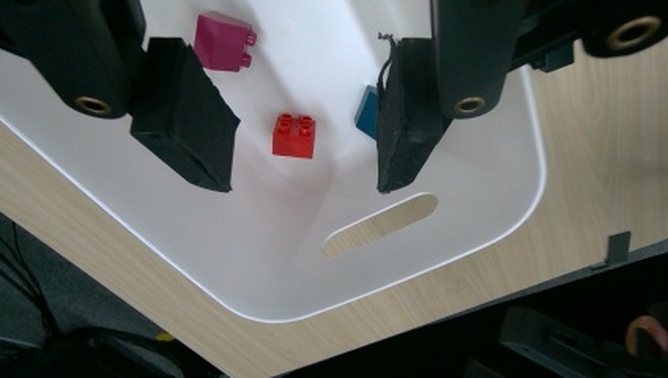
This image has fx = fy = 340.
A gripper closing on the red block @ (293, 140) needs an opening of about 3.2 centimeters.
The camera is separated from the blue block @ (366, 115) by 26.6 centimeters.
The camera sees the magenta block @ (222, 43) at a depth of 22.5 centimeters.
